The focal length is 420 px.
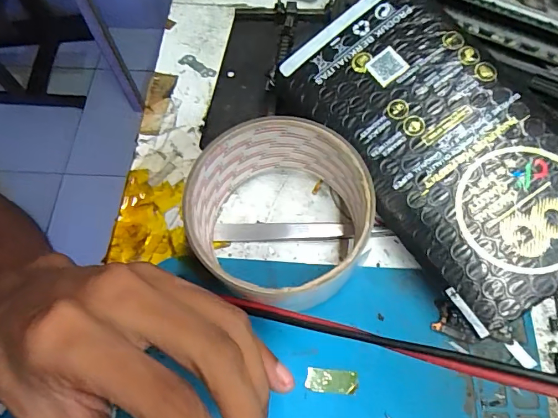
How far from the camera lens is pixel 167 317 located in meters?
0.144

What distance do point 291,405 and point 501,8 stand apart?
0.712 ft

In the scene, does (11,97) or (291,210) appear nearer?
(291,210)

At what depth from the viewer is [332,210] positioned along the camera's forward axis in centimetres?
23.6

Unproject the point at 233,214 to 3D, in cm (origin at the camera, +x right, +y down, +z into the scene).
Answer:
(-2.6, 0.3, 23.5)

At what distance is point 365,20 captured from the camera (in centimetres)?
21.8

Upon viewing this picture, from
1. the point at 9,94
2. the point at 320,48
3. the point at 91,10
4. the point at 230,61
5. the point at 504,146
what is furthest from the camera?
the point at 9,94

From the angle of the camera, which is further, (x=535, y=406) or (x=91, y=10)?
(x=91, y=10)

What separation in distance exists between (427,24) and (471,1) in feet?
0.082

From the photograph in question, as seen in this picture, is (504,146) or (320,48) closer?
(504,146)

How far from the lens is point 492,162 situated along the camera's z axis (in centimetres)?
19.0

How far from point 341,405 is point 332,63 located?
16.9 centimetres

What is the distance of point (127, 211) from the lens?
0.233 m

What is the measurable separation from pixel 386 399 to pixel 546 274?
90 mm

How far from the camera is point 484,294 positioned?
7.24 inches

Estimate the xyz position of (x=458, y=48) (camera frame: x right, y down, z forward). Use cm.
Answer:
(8.7, -7.8, 20.4)

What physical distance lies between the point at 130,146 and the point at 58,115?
26.6 centimetres

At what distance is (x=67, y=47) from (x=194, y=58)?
1.534 meters

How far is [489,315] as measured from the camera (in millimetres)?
183

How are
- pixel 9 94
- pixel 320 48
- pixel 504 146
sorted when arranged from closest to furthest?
pixel 504 146
pixel 320 48
pixel 9 94

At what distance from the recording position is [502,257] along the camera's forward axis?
0.183 meters

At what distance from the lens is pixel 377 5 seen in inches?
8.54

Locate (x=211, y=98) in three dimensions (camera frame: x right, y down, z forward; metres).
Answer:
(-0.044, -0.071, 0.269)
